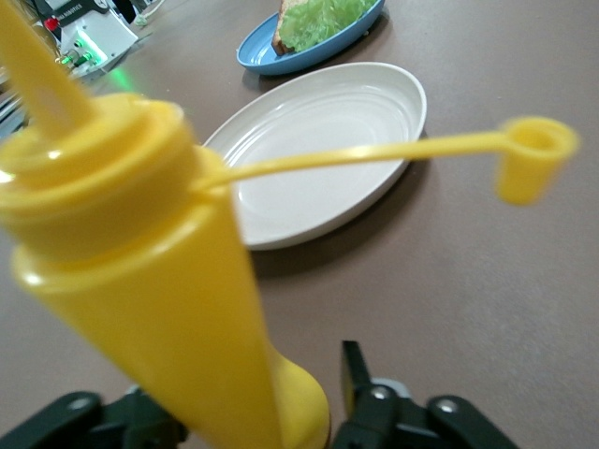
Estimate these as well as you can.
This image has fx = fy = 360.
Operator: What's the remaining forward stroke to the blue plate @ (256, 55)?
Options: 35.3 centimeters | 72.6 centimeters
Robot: 35.3 centimeters
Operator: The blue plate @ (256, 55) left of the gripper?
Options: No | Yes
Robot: Yes
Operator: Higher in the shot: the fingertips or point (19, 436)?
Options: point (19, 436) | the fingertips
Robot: the fingertips
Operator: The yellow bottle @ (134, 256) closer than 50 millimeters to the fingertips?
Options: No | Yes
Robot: No
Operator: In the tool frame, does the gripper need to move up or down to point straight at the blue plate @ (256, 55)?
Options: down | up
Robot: up
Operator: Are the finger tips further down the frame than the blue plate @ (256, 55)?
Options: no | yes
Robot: yes
